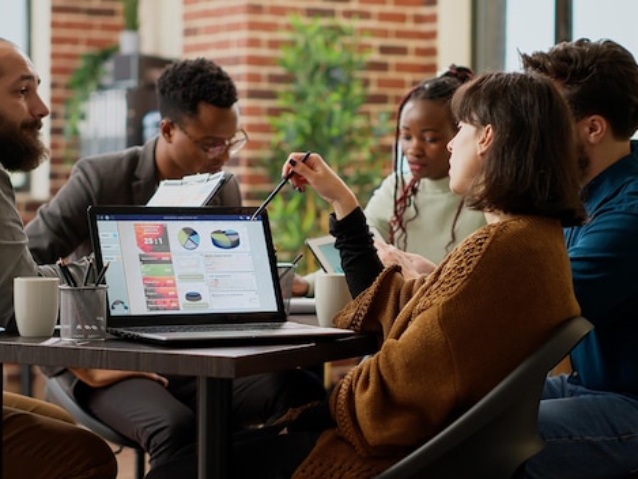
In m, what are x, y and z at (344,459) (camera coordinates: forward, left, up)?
(1.95, -0.04, -0.36)

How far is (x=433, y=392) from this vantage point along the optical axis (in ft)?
6.23

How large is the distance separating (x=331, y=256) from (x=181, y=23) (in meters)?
3.89

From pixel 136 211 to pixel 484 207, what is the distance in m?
0.65

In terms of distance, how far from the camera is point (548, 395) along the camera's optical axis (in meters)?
2.46

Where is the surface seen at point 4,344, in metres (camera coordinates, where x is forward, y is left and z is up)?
(1.99, 0.53, -0.18)

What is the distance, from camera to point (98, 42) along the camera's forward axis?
21.7 feet

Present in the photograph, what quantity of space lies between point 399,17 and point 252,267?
409 cm

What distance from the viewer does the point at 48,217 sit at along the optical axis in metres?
3.28

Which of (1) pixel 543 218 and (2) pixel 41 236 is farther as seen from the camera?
(2) pixel 41 236

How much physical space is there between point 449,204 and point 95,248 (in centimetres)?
147

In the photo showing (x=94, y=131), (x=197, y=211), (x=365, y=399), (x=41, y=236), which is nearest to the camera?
(x=365, y=399)

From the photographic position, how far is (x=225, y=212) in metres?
2.31

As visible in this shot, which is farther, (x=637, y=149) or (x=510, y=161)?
(x=637, y=149)

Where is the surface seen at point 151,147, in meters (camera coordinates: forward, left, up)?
(3.44, 0.48, 0.27)

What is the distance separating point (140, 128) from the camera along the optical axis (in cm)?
598

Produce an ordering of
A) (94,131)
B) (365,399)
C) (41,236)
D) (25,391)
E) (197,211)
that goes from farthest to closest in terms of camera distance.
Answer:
(94,131)
(25,391)
(41,236)
(197,211)
(365,399)

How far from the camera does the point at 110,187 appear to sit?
3329 millimetres

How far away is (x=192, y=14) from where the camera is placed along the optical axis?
243 inches

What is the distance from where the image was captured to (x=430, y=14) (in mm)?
6138

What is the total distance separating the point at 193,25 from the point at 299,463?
445cm

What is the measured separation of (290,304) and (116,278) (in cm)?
65

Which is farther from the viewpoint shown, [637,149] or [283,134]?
[283,134]
